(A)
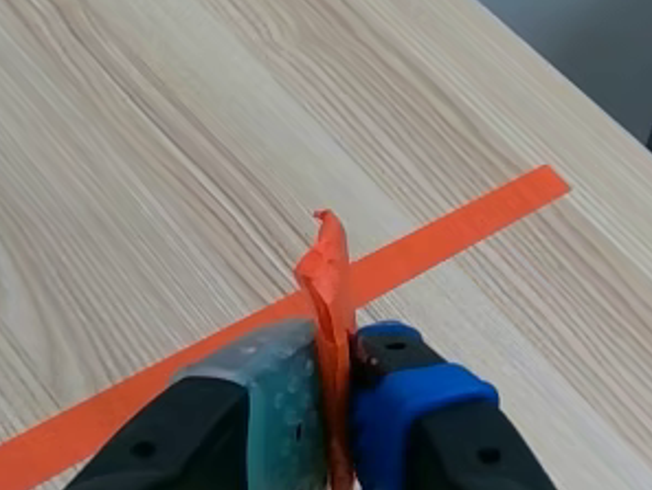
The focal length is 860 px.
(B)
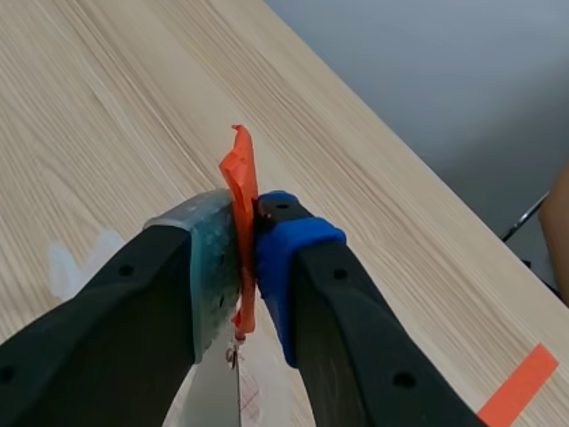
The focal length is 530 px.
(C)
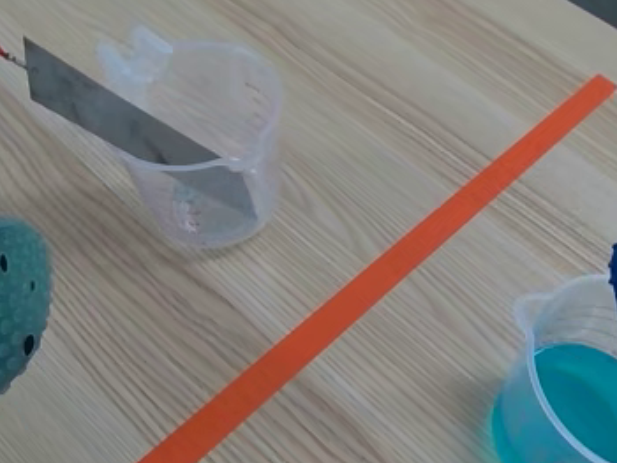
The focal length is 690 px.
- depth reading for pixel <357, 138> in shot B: 0.493 m
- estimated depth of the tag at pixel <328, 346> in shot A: 0.122 m
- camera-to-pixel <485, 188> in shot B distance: 0.956 m
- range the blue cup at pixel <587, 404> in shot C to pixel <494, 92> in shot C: 0.251 m
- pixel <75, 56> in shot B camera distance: 0.417 m
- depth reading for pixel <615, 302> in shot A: 0.383 m
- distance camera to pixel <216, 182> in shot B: 0.387 m
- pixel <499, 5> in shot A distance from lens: 0.931 m
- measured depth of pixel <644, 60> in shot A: 0.958 m
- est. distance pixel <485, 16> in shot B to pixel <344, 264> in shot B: 0.743 m
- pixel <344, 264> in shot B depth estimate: 0.094 m
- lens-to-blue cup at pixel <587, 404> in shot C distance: 0.332 m
